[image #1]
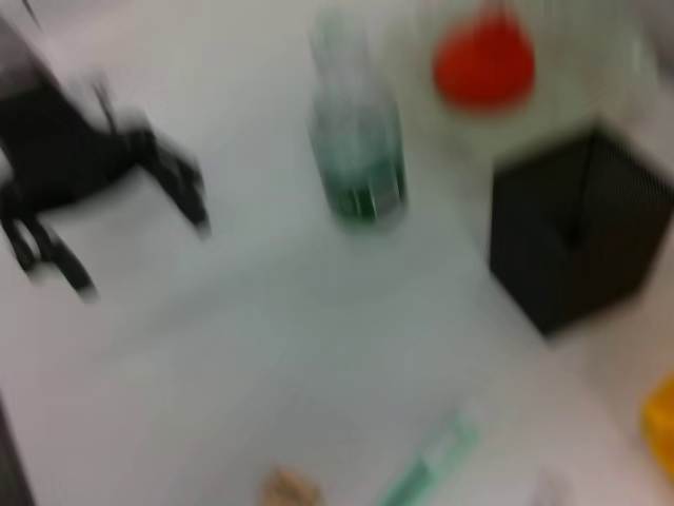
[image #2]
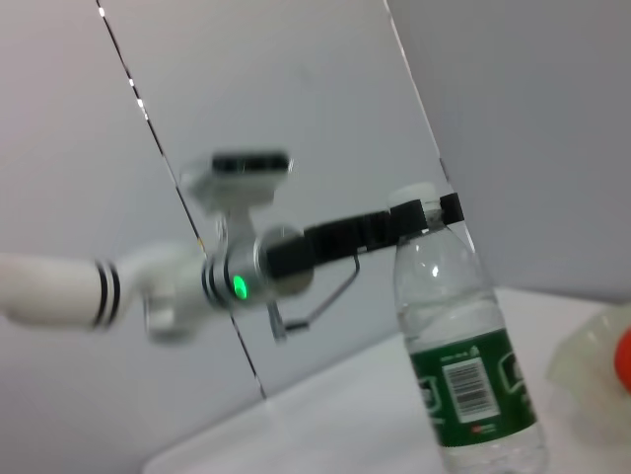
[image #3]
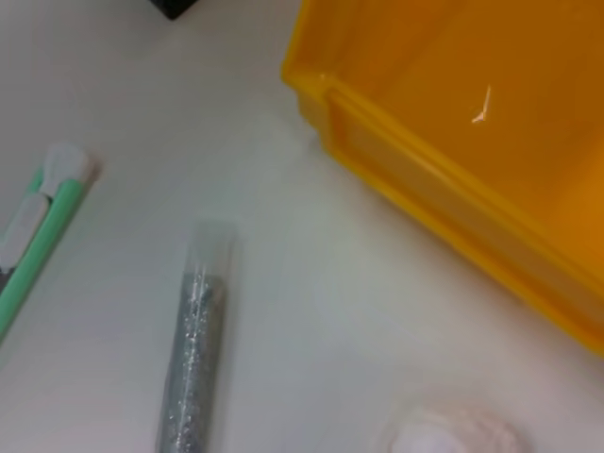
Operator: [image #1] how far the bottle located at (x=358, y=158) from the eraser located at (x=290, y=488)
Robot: About 22.1 centimetres apart.
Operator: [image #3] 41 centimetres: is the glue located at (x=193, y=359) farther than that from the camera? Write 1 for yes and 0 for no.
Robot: 0
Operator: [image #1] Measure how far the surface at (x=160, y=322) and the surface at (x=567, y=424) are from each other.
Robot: Roughly 29.4 centimetres.
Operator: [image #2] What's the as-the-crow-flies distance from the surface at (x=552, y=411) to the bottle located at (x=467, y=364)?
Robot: The distance is about 23.1 centimetres.
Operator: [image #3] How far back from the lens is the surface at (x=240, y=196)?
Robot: The camera is 21.5 centimetres from the surface at (x=240, y=196).
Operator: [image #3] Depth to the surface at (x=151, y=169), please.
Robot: I'd estimate 21.8 centimetres.
